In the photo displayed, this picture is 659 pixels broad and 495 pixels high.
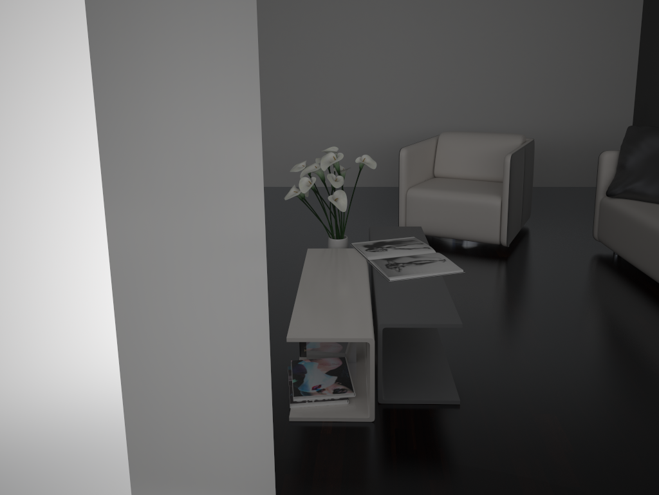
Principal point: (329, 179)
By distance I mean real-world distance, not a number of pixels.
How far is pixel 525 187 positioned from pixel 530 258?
0.63 meters

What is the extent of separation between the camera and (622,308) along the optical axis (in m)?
2.85

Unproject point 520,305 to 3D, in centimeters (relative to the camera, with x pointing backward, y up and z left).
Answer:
(-290, -65, -98)

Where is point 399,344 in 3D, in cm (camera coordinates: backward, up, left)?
(-248, -72, -31)

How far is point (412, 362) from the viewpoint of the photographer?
233cm

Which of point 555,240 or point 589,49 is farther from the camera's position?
point 589,49

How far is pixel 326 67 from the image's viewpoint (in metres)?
5.67

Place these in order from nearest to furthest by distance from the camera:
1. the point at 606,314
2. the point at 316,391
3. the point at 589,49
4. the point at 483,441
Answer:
the point at 483,441 < the point at 316,391 < the point at 606,314 < the point at 589,49

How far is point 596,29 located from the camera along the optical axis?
5405 mm

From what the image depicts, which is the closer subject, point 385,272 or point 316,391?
point 316,391

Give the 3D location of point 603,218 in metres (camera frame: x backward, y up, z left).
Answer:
(-3.61, -0.25, -1.75)

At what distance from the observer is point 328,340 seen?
1.92 m

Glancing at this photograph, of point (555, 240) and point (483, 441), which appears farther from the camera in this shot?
point (555, 240)

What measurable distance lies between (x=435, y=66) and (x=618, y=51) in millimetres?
1731

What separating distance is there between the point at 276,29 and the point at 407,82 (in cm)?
140

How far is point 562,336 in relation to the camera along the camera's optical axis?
257 centimetres

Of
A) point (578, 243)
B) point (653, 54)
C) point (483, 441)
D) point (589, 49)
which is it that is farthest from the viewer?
point (653, 54)

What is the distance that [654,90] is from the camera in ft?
26.1

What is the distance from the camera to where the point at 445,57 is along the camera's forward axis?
5.56m

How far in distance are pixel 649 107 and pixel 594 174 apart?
3.24 m

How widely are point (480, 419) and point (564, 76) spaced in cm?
435

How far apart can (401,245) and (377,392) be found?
0.87 m

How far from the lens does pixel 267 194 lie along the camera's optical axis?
5563mm
